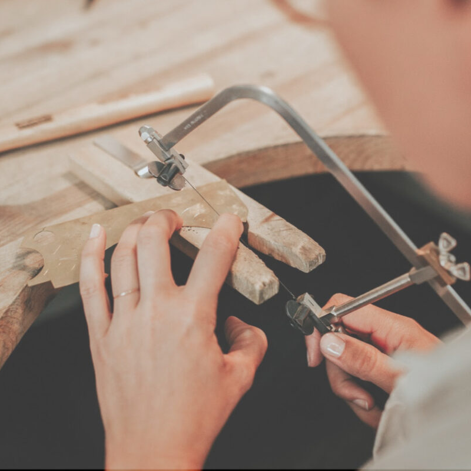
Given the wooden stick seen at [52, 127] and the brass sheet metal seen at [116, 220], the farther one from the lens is the wooden stick.
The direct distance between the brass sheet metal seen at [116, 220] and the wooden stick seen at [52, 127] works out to 11.5 cm.
